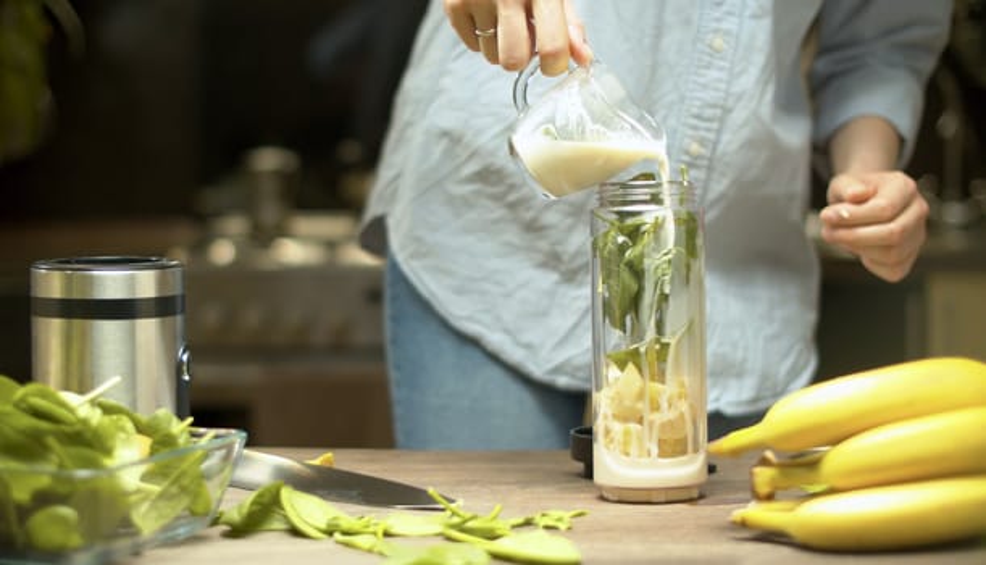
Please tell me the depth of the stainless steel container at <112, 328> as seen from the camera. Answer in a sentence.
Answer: I'd estimate 1.58 metres.
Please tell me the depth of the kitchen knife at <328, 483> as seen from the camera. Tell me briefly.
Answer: 1.58 metres or so.
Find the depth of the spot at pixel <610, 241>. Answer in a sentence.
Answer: That's 1.54 metres.
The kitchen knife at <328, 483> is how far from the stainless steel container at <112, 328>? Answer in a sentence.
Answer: I'd say 0.18 metres.
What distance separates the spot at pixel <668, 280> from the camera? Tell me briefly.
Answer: Around 1.53 metres.
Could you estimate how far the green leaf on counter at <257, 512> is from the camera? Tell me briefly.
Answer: Close to 1.47 metres.
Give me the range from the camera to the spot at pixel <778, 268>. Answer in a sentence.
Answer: That's 1.93 metres.
